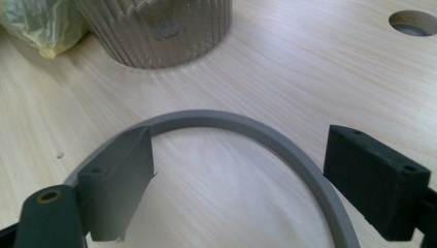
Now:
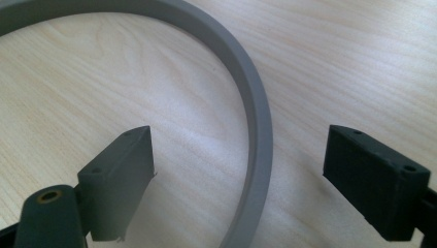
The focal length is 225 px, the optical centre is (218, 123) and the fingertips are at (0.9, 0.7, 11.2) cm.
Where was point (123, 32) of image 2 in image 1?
[223, 150]
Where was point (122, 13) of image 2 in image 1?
[221, 130]
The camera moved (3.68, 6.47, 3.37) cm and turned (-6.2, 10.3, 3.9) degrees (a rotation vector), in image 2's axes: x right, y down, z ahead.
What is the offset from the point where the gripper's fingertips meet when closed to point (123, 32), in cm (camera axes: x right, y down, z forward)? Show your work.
Match in image 1: (223, 150)
Lens distortion: small
Corrected for the turn = (223, 150) rotated by (6.2, -10.3, -3.9) degrees = (183, 127)
Parallax in y = 127 − 32 = 95 px
Pixels from centre = 127 − 123 = 4 px
Depth = (focal length × move down − pixels from centre × move ahead) ÷ parallax = (225 × 6.47 − 4 × 3.37) ÷ 95 = (1455.75 − 13.48) ÷ 95 = 1442.27 ÷ 95 = 15.2 cm
Right of the camera = (x − centre x) × depth ÷ focal length = (123 − 218) × 15.2 ÷ 225 = -6.4 cm
Down from the camera = (y − centre y) × depth ÷ focal length = (32 − 123) × 15.2 ÷ 225 = -6.1 cm
Offset = (right, down, depth) − fingertips = (-6.4, -6.1, 15.2) − (0.9, 0.7, 11.2) = (-7.3, -6.8, 4.0) cm
Between the fingers? no
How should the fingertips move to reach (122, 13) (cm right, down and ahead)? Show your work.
Match in image 1: (221, 130)
Lens distortion: small
Corrected for the turn = (221, 130) rotated by (6.2, -10.3, -3.9) degrees = (180, 107)
Parallax in y = 107 − 13 = 94 px
Pixels from centre = 107 − 123 = -16 px
Depth = (focal length × move down − pixels from centre × move ahead) ÷ parallax = (225 × 6.47 − (-16) × 3.37) ÷ 94 = (1455.75 − (-53.92)) ÷ 94 = 1509.67 ÷ 94 = 16.1 cm
Right of the camera = (x − centre x) × depth ÷ focal length = (122 − 218) × 16.1 ÷ 225 = -6.9 cm
Down from the camera = (y − centre y) × depth ÷ focal length = (13 − 123) × 16.1 ÷ 225 = -7.9 cm
Offset = (right, down, depth) − fingertips = (-6.9, -7.9, 16.1) − (0.9, 0.7, 11.2) = (-7.8, -8.6, 4.9) cm
Between the fingers? no
